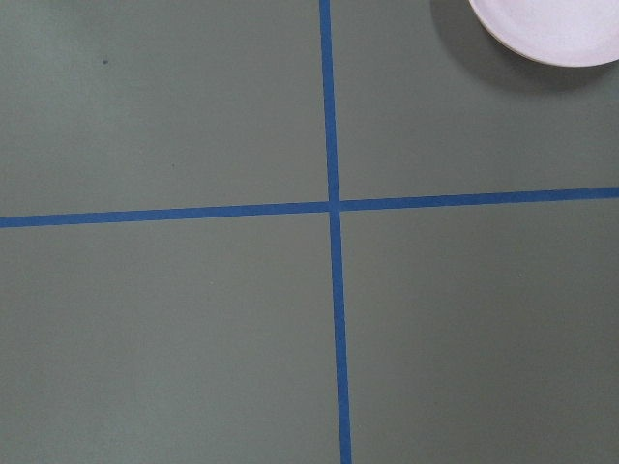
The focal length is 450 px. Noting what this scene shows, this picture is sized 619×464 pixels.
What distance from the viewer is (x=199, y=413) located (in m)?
0.418

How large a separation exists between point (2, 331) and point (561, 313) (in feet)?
1.721

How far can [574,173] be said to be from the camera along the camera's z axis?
0.409 metres

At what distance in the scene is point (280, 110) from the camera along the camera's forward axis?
0.425 m

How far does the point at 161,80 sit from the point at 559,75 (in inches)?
14.71

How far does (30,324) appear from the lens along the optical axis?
429 mm

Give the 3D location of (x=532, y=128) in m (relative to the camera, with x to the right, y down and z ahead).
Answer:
(0.205, -0.097, 0.412)

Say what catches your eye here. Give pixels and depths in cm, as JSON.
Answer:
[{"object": "pink plate", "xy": [555, 30], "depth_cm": 41.1}]

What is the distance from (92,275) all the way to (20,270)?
0.235 feet

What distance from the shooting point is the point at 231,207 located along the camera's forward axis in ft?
1.390

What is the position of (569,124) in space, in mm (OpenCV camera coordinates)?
(238, -101, 410)

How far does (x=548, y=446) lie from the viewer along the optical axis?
0.401 metres

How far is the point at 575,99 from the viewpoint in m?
0.411

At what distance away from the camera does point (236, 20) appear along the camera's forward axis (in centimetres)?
43.0

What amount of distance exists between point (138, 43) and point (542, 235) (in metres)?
0.421
